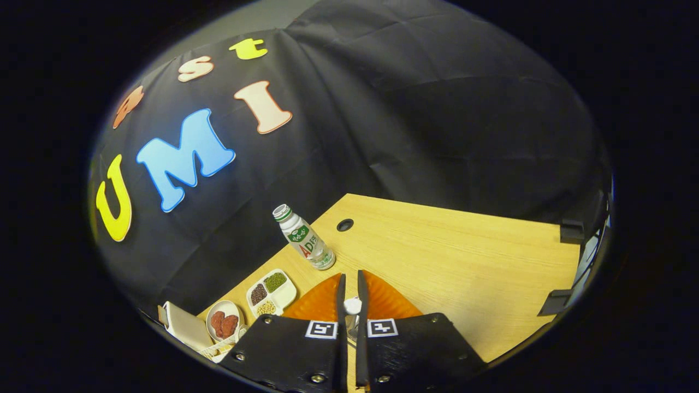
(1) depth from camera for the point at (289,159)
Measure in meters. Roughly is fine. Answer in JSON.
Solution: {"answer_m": 0.68}
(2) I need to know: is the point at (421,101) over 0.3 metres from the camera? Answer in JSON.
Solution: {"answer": true}
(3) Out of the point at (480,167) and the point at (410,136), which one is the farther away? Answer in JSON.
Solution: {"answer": "point at (410,136)"}
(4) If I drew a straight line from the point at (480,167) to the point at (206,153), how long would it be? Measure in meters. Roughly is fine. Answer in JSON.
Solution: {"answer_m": 1.04}
